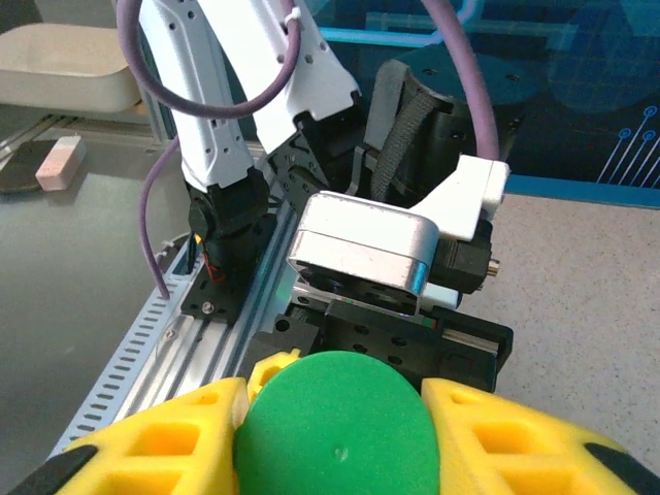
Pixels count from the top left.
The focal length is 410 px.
Depth to the round green cap at <330, 433>, please. Give it in cm. Answer in JSON. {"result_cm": 7.1}
Which would the camera see as farther away: pixel <486, 127> or pixel <349, 349>? Answer in JSON. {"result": "pixel <349, 349>"}
closest to cam between pixel <221, 320> and pixel <336, 110>? Answer in JSON. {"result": "pixel <336, 110>"}
Of the two, pixel <185, 158> and pixel <38, 75>, which one is farther back? Answer in JSON. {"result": "pixel <38, 75>"}
For this image, determine the depth of pixel <154, 386>. Give it in cm. Answer in JSON. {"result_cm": 42.0}
Pixel <154, 386> and pixel <336, 110>: distance, in cm? Answer in JSON. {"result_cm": 34.0}
